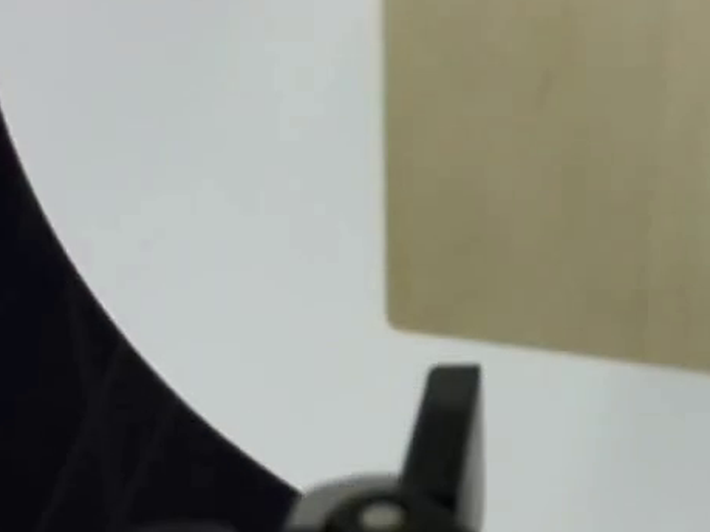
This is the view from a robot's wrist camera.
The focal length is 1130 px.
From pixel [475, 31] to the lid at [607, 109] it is 0.017 m.
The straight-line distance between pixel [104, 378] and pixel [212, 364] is 1.084 m.
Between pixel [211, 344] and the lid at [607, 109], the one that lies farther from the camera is pixel [211, 344].
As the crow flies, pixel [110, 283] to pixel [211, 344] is 0.031 m.
